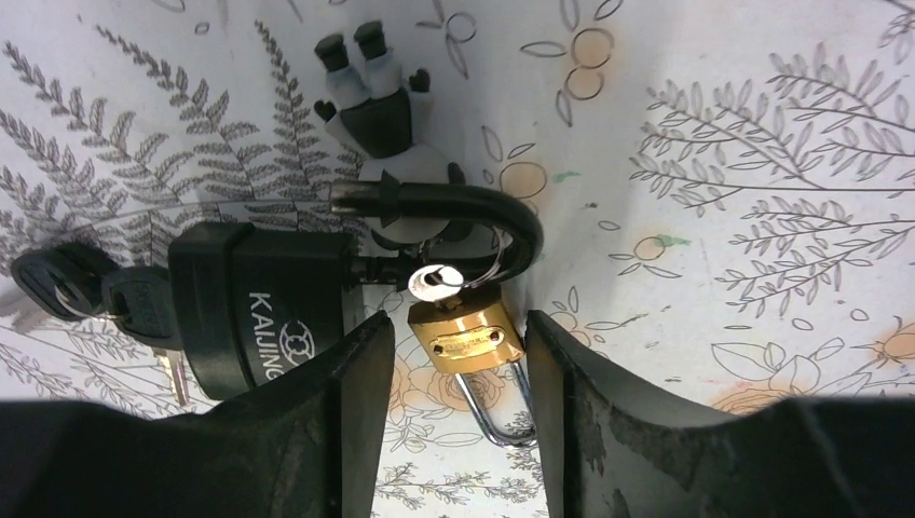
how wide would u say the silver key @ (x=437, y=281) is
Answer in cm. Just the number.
1.5

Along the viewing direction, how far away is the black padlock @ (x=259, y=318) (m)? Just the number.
0.131

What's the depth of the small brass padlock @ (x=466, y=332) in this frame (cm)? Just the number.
14.1

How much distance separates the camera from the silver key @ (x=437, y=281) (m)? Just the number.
0.132

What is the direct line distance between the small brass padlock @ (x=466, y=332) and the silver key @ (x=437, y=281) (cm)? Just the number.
2.0

